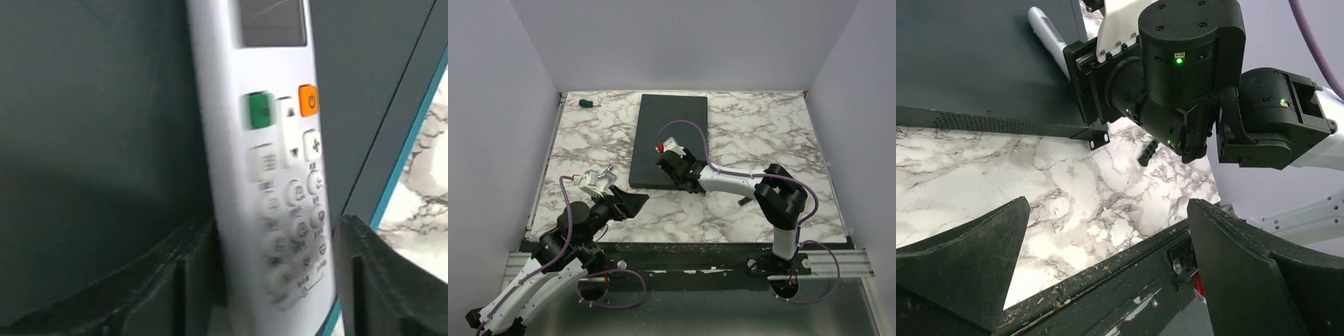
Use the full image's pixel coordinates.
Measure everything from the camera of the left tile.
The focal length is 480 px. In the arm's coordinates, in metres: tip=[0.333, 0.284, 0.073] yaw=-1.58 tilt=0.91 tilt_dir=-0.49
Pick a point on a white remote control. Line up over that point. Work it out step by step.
White remote control: pixel (261, 114)
Going straight down, the gripper lands at: (274, 227)
Error right in the picture ≈ -0.008 m
Error up in the picture ≈ 0.035 m
Picture right, in the arm's axes = (cos(yaw), sin(yaw)) = (cos(-1.58), sin(-1.58)) = (-0.009, -1.000)
Picture up, in the arm's axes = (-sin(yaw), cos(yaw)) = (1.000, -0.009)
Move = error right * picture right + error up * picture up = -0.008 * (-0.009, -1.000) + 0.035 * (1.000, -0.009) = (0.035, 0.008) m
Goal = tip + move = (0.333, 0.284) + (0.035, 0.008) = (0.368, 0.292) m
Distance to move = sqrt(0.035^2 + 0.008^2) = 0.036 m
Already lined up (within 0.02 m)? 0.036 >= 0.02, so no
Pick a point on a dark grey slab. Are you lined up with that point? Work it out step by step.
Dark grey slab: pixel (35, 53)
Going straight down, the gripper lands at: (274, 227)
Error right in the picture ≈ -0.062 m
Error up in the picture ≈ 0.051 m
Picture right, in the arm's axes = (cos(yaw), sin(yaw)) = (cos(-1.58), sin(-1.58)) = (-0.009, -1.000)
Picture up, in the arm's axes = (-sin(yaw), cos(yaw)) = (1.000, -0.009)
Move = error right * picture right + error up * picture up = -0.062 * (-0.009, -1.000) + 0.051 * (1.000, -0.009) = (0.052, 0.062) m
Goal = tip + move = (0.333, 0.284) + (0.052, 0.062) = (0.385, 0.346) m
Distance to move = sqrt(0.052^2 + 0.062^2) = 0.081 m
Lined up (within 0.02 m)? 0.081 >= 0.02, so no
